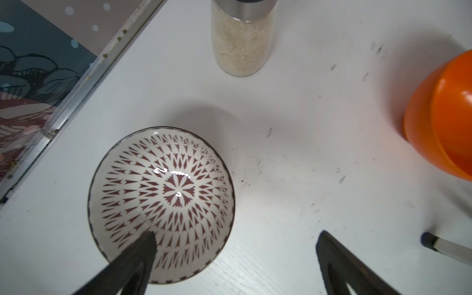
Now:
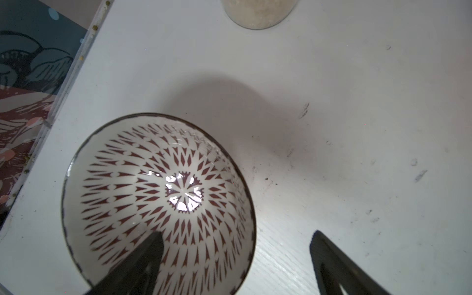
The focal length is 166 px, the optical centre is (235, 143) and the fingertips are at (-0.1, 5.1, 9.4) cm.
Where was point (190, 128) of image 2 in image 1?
[194, 138]
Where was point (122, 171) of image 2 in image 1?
[133, 170]
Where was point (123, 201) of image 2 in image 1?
[129, 195]
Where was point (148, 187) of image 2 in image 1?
[149, 185]
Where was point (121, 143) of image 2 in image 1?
[139, 147]
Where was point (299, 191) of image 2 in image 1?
[265, 190]
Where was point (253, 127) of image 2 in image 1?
[233, 142]
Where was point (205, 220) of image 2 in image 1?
[195, 211]
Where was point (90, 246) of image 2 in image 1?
[104, 226]
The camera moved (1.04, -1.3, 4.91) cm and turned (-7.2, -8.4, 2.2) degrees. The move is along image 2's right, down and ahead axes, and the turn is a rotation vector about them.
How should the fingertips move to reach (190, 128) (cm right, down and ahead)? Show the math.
Same point in image 1: (194, 138)
Lens distortion: small
Corrected for the turn = (194, 138) rotated by (7.2, 8.4, -2.2) degrees = (218, 118)
Disparity in x = 218 - 190 = 28 px
Pixels from centre = 218 - 235 = -17 px
Depth = (focal length * move right - pixels from centre * move ahead) / disparity = (166 * 1.04 - (-17) * 4.91) / 28 = (172.64 - (-83.47)) / 28 = 256.11 / 28 = 9.1 cm
Right of the camera = (x - centre x) * depth / focal length = (190 - 235) * 9.1 / 166 = -2.5 cm
Down from the camera = (y - centre y) * depth / focal length = (128 - 143) * 9.1 / 166 = -0.8 cm
Offset = (right, down, depth) - fingertips = (-2.5, -0.8, 9.1) - (-0.1, 5.1, 9.4) = (-2.4, -5.9, -0.3) cm
Between the fingers? no
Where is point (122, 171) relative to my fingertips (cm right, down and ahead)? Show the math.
Same point in image 1: (133, 170)
Lens distortion: small
Corrected for the turn = (133, 170) rotated by (7.2, 8.4, -2.2) degrees = (166, 151)
Disparity in x = 166 - 122 = 44 px
Pixels from centre = 166 - 235 = -69 px
Depth = (focal length * move right - pixels from centre * move ahead) / disparity = (166 * 1.04 - (-69) * 4.91) / 44 = (172.64 - (-338.79)) / 44 = 511.43 / 44 = 11.6 cm
Right of the camera ≈ -7.9 cm
Down from the camera ≈ 1.8 cm
Offset = (right, down, depth) - fingertips = (-7.9, 1.8, 11.6) - (-0.1, 5.1, 9.4) = (-7.8, -3.3, 2.2) cm
Between the fingers? no
